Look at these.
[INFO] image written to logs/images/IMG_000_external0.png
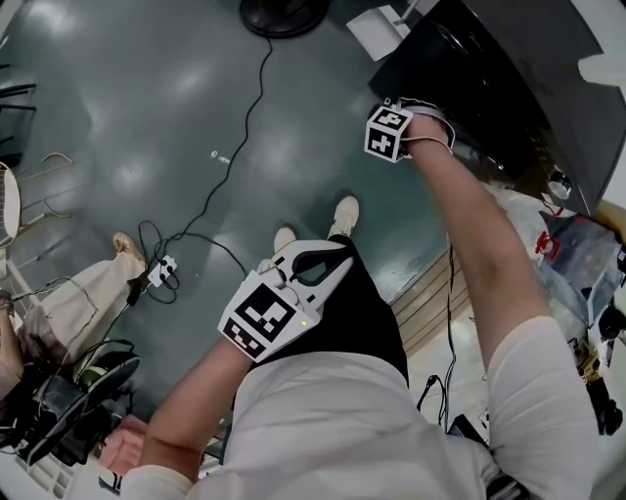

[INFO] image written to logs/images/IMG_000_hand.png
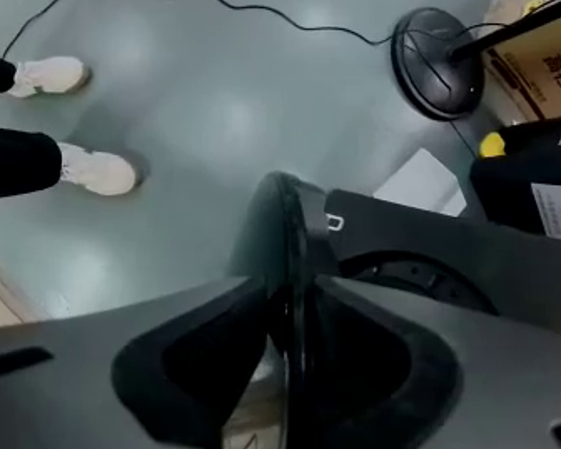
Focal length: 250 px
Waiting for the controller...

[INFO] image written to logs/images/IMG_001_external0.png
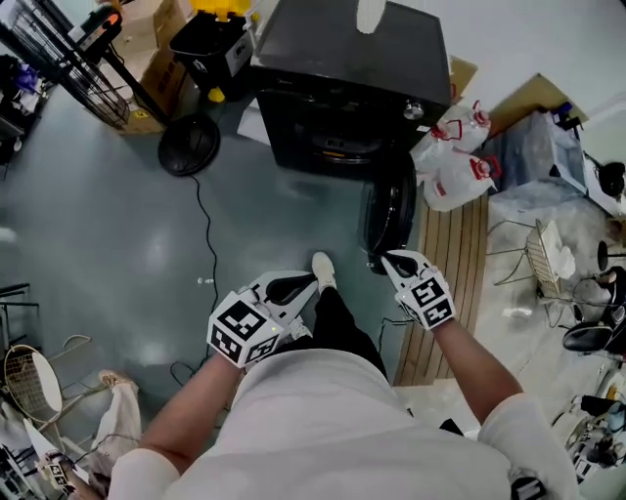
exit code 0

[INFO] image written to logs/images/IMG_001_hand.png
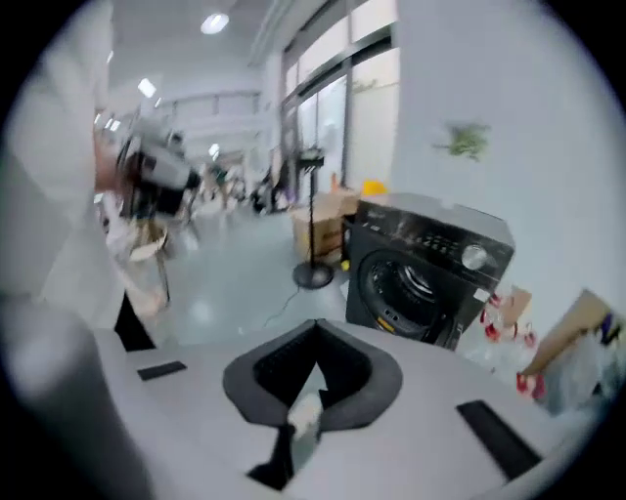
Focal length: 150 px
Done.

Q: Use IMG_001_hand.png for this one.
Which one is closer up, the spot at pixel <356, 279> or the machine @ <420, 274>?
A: The machine @ <420, 274>.
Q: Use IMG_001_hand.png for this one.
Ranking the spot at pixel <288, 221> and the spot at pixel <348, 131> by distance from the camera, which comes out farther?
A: The spot at pixel <288, 221>.
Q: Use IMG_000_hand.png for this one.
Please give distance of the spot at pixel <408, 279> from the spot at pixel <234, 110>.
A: Approximately 22.6 inches.
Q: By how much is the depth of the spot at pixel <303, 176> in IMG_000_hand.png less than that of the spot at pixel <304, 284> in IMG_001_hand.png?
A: 25.2 inches.
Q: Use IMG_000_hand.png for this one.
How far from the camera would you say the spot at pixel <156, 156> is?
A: Approximately 24.8 inches.
